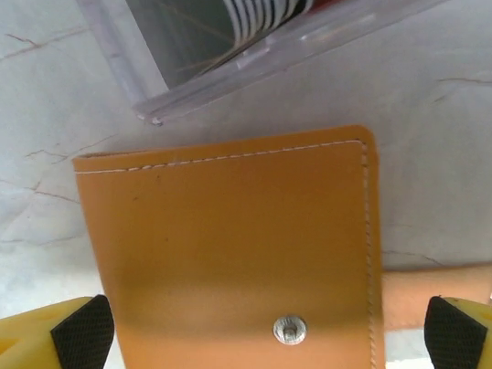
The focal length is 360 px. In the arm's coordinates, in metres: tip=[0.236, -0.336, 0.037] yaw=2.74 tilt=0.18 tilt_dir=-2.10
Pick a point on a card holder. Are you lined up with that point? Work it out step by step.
Card holder: at (235, 253)
Going straight down, the gripper lands at: (268, 309)
Gap right in the image ≈ -0.008 m
Gap up in the image ≈ 0.017 m
Image right, in the arm's axes = (cos(yaw), sin(yaw)) = (cos(2.74), sin(2.74)) = (-0.920, 0.391)
Image up, in the arm's axes = (-sin(yaw), cos(yaw)) = (-0.391, -0.920)
Move = gap right * image right + gap up * image up = -0.008 * (-0.920, 0.391) + 0.017 * (-0.391, -0.920) = (0.001, -0.019) m
Target = tip + move = (0.236, -0.336) + (0.001, -0.019) = (0.237, -0.355) m
Length of the move = sqrt(0.001^2 + (-0.019)^2) = 0.019 m
Lined up (within 0.02 m)? 0.019 < 0.02, so yes
